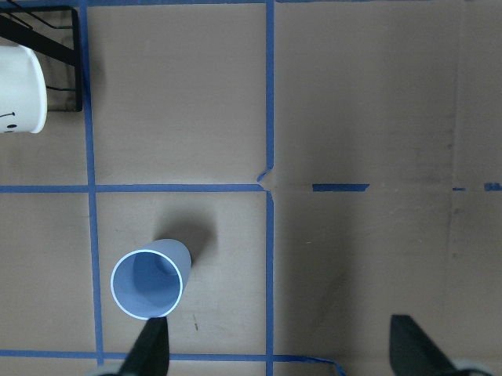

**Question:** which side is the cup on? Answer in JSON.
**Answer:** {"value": "left"}

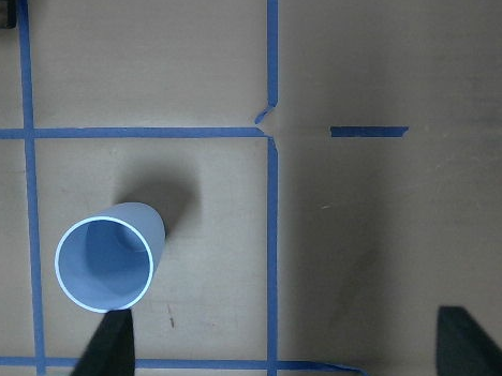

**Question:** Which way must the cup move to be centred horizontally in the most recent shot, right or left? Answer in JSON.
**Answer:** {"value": "right"}

